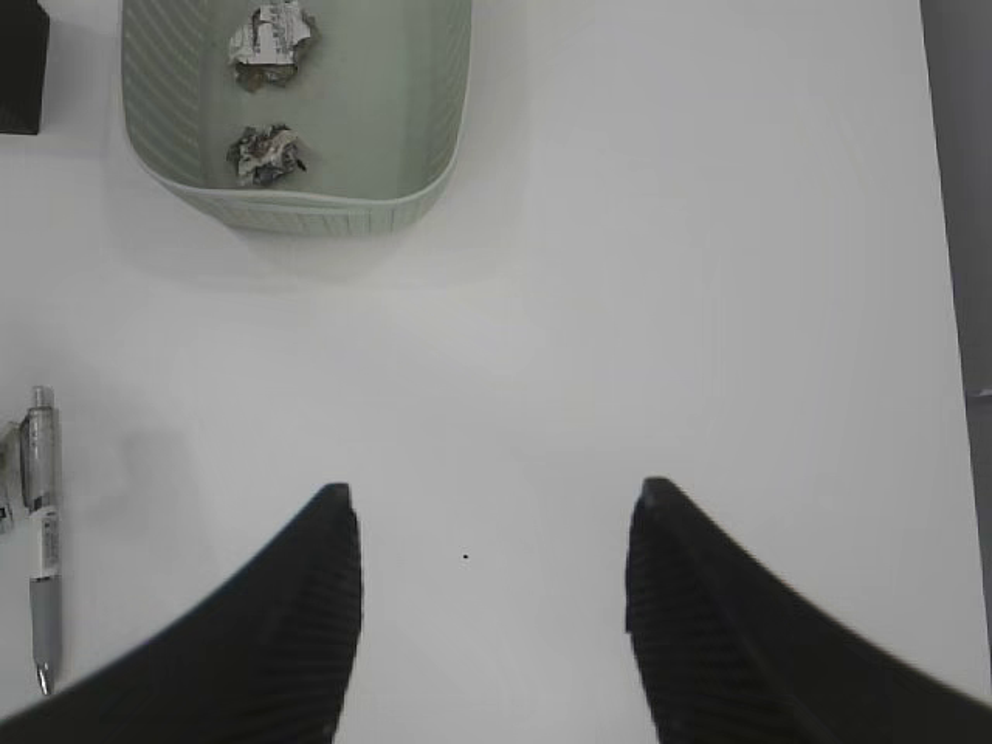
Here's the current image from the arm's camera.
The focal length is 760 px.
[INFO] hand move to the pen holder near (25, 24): Left by 24.0 cm, up by 5.9 cm, forward by 34.5 cm
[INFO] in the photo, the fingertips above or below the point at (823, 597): Above
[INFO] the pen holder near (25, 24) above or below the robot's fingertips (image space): Above
